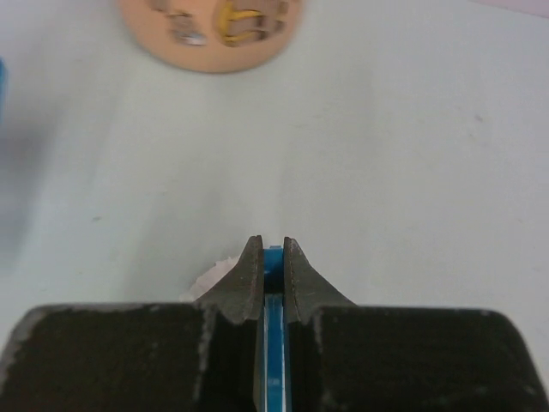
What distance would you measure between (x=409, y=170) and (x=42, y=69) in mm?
387

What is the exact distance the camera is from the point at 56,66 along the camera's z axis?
345mm

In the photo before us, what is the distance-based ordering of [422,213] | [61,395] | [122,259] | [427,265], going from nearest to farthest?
[61,395]
[122,259]
[427,265]
[422,213]

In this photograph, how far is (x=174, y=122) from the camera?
0.33m

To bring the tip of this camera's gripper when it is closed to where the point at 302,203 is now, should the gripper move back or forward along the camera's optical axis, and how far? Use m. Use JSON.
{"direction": "forward", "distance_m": 0.151}

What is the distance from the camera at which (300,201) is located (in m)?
0.30

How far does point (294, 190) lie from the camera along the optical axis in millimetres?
306

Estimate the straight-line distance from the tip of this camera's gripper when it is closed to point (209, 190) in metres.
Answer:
0.16

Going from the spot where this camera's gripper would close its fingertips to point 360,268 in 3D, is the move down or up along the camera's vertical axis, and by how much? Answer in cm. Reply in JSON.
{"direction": "down", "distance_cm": 3.3}

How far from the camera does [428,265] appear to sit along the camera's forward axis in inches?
11.26

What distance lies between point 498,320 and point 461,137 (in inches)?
14.74

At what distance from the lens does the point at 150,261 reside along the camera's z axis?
26.3cm

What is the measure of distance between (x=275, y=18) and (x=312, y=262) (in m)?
0.23

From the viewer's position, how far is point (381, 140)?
0.34 meters

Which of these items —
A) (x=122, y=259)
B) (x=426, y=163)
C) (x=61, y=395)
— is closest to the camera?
(x=61, y=395)

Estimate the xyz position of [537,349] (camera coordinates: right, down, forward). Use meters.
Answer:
(0.206, 0.112, 0.263)

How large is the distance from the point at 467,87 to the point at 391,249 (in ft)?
0.80

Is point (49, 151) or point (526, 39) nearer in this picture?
point (49, 151)

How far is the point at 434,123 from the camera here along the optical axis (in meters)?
0.36

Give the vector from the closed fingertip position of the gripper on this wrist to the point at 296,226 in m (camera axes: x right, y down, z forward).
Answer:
(0.017, -0.002, 0.140)

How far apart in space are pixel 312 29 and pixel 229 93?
152 millimetres

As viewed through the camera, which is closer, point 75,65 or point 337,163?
point 337,163

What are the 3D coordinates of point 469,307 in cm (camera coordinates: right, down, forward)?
(15.7, 8.2, 27.3)

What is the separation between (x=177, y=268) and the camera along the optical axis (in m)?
0.26

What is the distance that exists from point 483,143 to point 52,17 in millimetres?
499

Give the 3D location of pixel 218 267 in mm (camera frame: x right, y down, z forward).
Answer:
(-47, 46, 262)

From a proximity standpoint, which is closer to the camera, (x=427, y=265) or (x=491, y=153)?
(x=427, y=265)
